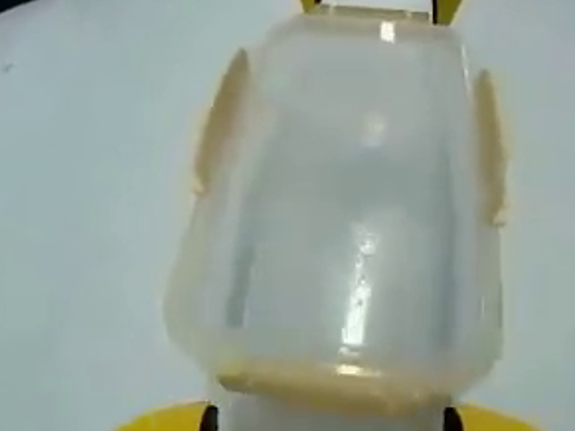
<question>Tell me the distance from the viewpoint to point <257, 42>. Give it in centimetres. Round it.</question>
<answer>30 cm</answer>
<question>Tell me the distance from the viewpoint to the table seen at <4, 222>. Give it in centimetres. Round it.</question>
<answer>25 cm</answer>
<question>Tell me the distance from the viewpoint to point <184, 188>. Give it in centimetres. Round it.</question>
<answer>24 cm</answer>
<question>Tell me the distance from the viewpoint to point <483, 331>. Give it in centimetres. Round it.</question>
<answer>18 cm</answer>
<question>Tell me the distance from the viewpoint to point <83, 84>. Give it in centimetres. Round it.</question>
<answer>31 cm</answer>
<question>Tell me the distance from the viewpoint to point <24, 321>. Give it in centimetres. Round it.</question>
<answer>21 cm</answer>
